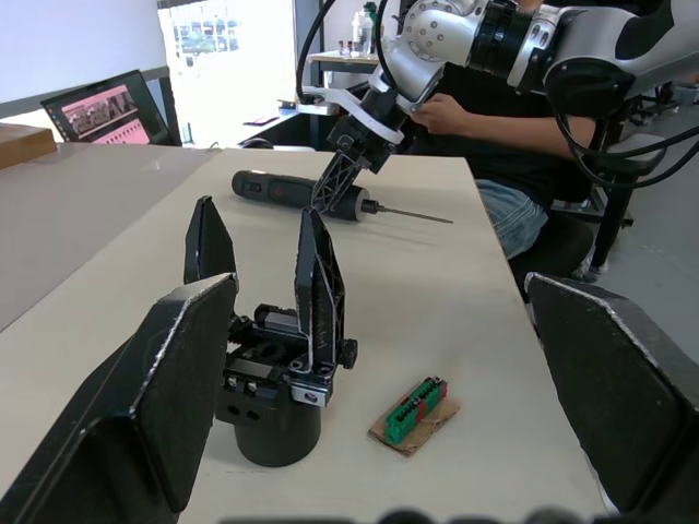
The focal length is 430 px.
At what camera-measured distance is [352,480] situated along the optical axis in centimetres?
21.9

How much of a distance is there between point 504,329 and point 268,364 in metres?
0.193

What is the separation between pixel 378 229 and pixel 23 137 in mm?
564

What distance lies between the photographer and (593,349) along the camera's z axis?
0.253 feet

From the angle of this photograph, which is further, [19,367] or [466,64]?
[466,64]

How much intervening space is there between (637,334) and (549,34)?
0.367 metres

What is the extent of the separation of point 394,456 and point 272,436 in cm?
6.9

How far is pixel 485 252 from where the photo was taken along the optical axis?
414 millimetres

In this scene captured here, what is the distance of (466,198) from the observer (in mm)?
524

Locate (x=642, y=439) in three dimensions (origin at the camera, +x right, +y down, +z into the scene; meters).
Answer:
(0.044, 0.028, 0.065)

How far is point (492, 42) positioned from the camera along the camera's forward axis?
36.8cm

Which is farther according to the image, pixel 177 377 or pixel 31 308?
pixel 31 308

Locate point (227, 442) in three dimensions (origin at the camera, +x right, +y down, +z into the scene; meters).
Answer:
(-0.068, 0.102, 0.237)

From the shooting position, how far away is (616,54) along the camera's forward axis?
33.2 centimetres

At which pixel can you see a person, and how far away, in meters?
(513, 143), 0.923 meters

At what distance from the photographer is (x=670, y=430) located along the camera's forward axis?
60 mm

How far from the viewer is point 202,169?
0.586 m

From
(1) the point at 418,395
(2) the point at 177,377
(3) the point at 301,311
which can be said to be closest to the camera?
(2) the point at 177,377
